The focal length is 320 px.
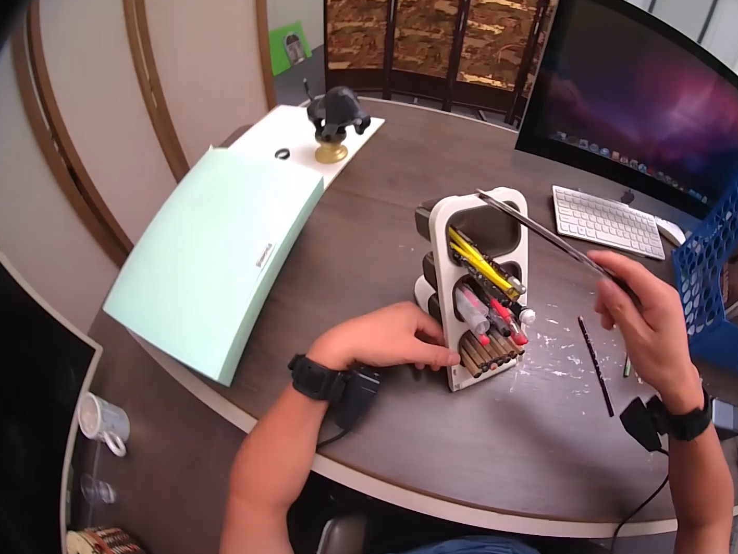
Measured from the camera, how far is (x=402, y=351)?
1.020 feet

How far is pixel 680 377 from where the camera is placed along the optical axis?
0.509 feet

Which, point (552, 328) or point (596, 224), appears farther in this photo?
point (596, 224)

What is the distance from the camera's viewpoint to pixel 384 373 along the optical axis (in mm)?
388

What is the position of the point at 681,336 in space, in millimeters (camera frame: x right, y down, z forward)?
(237, 48, 155)

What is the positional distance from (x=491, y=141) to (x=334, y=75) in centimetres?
183.6

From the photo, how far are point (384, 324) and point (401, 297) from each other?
143 millimetres

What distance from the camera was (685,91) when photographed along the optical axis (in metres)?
0.27

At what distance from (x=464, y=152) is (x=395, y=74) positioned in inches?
69.61

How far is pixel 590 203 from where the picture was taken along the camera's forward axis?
0.52 meters

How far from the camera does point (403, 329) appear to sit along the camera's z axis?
319mm

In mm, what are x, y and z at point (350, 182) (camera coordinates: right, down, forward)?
(-38, -175, 584)

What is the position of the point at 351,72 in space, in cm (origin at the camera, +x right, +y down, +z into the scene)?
(-19.3, -144.4, 195.5)

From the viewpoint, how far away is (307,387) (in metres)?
0.30

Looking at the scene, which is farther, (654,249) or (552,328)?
(654,249)

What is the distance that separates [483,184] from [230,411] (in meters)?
0.58

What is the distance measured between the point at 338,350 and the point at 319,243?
23.5 centimetres

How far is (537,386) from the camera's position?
0.36 meters

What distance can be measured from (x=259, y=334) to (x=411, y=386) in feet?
0.72

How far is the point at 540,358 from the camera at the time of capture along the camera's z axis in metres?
0.38
